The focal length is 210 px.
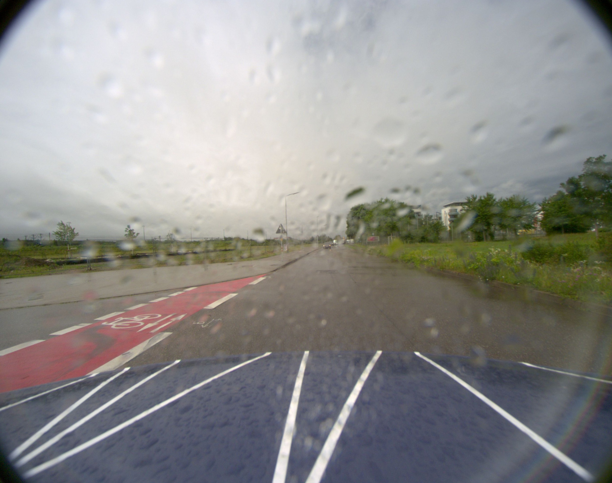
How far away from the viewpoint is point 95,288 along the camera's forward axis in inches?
342

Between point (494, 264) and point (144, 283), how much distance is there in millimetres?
13495

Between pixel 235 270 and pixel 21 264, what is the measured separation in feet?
60.3

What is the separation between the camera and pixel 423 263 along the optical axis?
11868 millimetres

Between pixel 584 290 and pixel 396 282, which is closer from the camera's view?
pixel 584 290

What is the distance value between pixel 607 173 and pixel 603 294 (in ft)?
109

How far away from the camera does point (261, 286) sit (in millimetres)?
8113

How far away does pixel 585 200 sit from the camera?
76.9ft

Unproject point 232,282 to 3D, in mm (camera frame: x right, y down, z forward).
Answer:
(-3179, 1630, 9180)

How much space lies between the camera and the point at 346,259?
18.7 metres

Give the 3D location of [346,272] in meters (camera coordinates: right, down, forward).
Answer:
(1.99, 1.46, 10.77)

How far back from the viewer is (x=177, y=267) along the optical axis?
600 inches

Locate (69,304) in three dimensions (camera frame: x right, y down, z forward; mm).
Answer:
(-7284, 1853, 6579)

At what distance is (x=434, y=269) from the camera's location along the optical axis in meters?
10.3

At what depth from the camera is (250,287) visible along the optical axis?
812cm

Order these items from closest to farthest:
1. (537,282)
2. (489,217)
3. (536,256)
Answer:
(537,282) < (536,256) < (489,217)

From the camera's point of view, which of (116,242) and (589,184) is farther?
(589,184)

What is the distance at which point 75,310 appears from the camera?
5876 mm

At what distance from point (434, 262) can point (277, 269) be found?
8.12 metres

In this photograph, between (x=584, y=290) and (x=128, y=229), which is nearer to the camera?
(x=584, y=290)

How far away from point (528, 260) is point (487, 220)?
37440 mm

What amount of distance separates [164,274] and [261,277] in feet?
20.0

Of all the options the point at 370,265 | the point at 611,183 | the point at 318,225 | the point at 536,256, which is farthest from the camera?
the point at 318,225
